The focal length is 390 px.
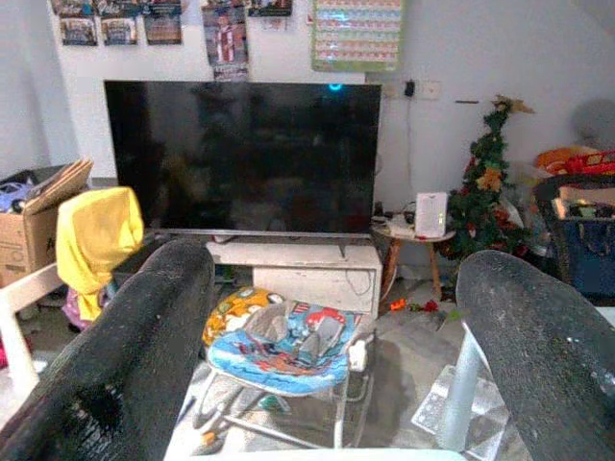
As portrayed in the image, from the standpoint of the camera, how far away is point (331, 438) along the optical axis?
3.714 ft

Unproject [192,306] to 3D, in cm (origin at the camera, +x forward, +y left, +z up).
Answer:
(8.3, 2.5, -1.7)

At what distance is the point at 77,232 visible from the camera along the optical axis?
3.943ft

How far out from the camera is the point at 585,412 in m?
0.061

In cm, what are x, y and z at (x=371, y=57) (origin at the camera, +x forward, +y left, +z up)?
(167.0, -25.4, 73.1)

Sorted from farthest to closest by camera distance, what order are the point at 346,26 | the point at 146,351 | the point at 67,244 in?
the point at 346,26 > the point at 67,244 > the point at 146,351

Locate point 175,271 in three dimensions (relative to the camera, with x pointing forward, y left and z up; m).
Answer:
(0.082, 0.029, -0.009)

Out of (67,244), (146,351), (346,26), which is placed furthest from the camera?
(346,26)

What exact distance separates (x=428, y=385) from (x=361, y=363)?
45.2 cm

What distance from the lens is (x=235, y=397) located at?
1.269 metres

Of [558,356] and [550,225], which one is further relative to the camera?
[550,225]

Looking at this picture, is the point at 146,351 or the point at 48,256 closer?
the point at 146,351

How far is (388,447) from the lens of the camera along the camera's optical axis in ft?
3.680

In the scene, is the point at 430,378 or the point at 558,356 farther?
the point at 430,378

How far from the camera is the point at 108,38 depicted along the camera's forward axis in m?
1.678

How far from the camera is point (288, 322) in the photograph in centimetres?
139.0

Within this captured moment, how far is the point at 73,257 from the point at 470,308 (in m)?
1.349

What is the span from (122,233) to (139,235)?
6.3 centimetres

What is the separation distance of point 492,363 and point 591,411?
0.021 metres

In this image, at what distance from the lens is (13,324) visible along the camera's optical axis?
1.198 meters

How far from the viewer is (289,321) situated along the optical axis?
1395 mm

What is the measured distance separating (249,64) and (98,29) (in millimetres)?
656

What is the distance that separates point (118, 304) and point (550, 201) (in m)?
1.558
